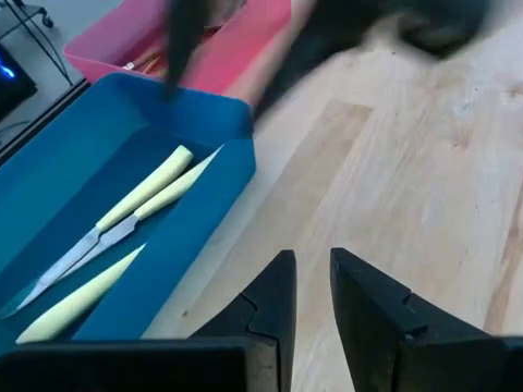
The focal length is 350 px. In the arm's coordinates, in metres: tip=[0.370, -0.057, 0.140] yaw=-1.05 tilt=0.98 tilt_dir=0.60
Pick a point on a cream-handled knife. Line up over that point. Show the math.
Cream-handled knife: pixel (172, 167)
Spot straight below the gripper: (320, 363)
Offset right in the picture: about -0.129 m
Offset up in the picture: about 0.175 m
Picture right, in the arm's axes = (cos(yaw), sin(yaw)) = (cos(-1.05), sin(-1.05)) = (0.498, -0.867)
Picture up, in the arm's axes = (-sin(yaw), cos(yaw)) = (0.867, 0.498)
Move = offset right * picture right + offset up * picture up = -0.129 * (0.498, -0.867) + 0.175 * (0.867, 0.498) = (0.087, 0.199) m
Goal = tip + move = (0.370, -0.057) + (0.087, 0.199) = (0.457, 0.142) m
Length of the move = sqrt(0.087^2 + 0.199^2) = 0.217 m
Lined up already (within 0.02 m)? 0.217 >= 0.02, so no
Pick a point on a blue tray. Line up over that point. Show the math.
Blue tray: pixel (5, 233)
Spot straight below the gripper: (320, 363)
Offset right in the picture: about -0.287 m
Offset up in the picture: about 0.119 m
Picture right, in the arm's axes = (cos(yaw), sin(yaw)) = (cos(-1.05), sin(-1.05)) = (0.498, -0.867)
Picture up, in the arm's axes = (-sin(yaw), cos(yaw)) = (0.867, 0.498)
Move = offset right * picture right + offset up * picture up = -0.287 * (0.498, -0.867) + 0.119 * (0.867, 0.498) = (-0.040, 0.308) m
Goal = tip + move = (0.370, -0.057) + (-0.040, 0.308) = (0.330, 0.251) m
Length of the move = sqrt((-0.040)^2 + 0.308^2) = 0.311 m
Lined up already (within 0.02 m)? 0.311 >= 0.02, so no
